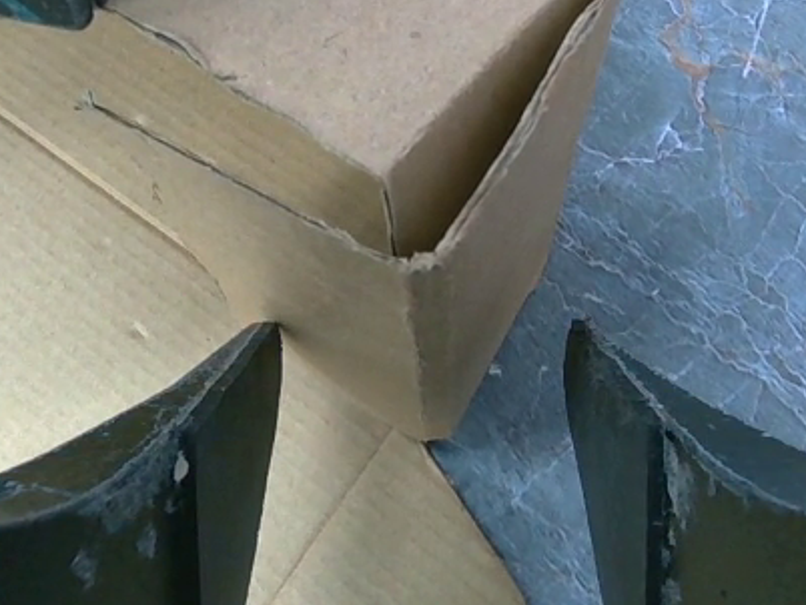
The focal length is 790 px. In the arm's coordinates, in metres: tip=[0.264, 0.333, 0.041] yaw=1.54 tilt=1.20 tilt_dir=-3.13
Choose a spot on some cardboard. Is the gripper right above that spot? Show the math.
Cardboard: at (311, 127)
Spot straight below the gripper: (419, 345)
Error right in the image ≈ -0.004 m
Error up in the image ≈ 0.011 m
Image right, in the arm's axes = (cos(yaw), sin(yaw)) = (cos(1.54), sin(1.54)) = (0.031, 1.000)
Image up, in the arm's axes = (-sin(yaw), cos(yaw)) = (-1.000, 0.031)
Move = error right × image right + error up × image up = -0.004 × (0.031, 1.000) + 0.011 × (-1.000, 0.031) = (-0.011, -0.004) m
Target = tip + move = (0.264, 0.333) + (-0.011, -0.004) = (0.253, 0.329) m
Distance to move = √((-0.011)² + (-0.004)²) = 0.012 m
Lined up (within 0.02 m)? 0.012 < 0.02, so yes
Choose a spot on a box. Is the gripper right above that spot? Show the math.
Box: at (329, 83)
Spot straight below the gripper: (419, 345)
Error right in the image ≈ -0.003 m
Error up in the image ≈ 0.017 m
Image right, in the arm's axes = (cos(yaw), sin(yaw)) = (cos(1.54), sin(1.54)) = (0.031, 1.000)
Image up, in the arm's axes = (-sin(yaw), cos(yaw)) = (-1.000, 0.031)
Move = error right × image right + error up × image up = -0.003 × (0.031, 1.000) + 0.017 × (-1.000, 0.031) = (-0.017, -0.002) m
Target = tip + move = (0.264, 0.333) + (-0.017, -0.002) = (0.247, 0.331) m
Distance to move = √((-0.017)² + (-0.002)²) = 0.017 m
Lined up (within 0.02 m)? 0.017 < 0.02, so yes
